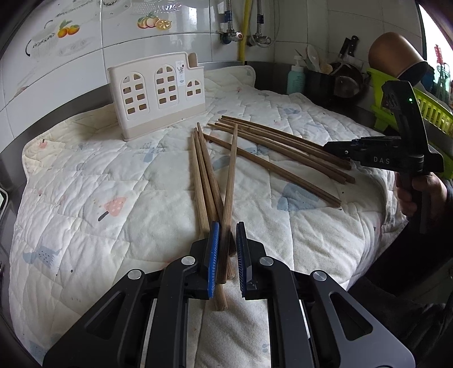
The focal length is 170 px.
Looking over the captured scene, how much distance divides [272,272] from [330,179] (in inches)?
6.14

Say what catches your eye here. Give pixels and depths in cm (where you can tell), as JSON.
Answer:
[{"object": "teal bottle", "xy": [296, 79], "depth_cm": 50.6}, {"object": "green rack", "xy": [424, 104]}, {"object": "white quilted mat", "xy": [85, 198], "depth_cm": 16.2}, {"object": "cream utensil holder", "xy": [159, 93], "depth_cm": 26.8}]

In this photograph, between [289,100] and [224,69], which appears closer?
[289,100]

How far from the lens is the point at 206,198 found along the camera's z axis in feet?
0.531

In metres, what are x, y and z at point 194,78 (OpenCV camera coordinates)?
(-0.069, -0.212, 0.301)

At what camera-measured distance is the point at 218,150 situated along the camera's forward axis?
231 mm

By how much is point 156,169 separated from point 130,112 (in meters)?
0.144

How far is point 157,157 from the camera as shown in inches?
8.75

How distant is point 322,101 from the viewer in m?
0.491

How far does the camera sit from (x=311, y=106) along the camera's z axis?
0.414 meters

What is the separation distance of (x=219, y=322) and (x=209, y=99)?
0.497m

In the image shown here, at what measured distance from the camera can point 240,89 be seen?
544 mm

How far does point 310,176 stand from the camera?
0.184 m

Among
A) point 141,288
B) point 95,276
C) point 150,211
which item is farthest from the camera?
point 150,211

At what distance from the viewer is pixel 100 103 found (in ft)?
1.028

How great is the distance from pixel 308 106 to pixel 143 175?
1.416ft

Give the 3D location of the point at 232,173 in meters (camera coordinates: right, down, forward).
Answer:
(0.005, -0.009, 0.178)

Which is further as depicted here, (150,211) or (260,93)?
(260,93)
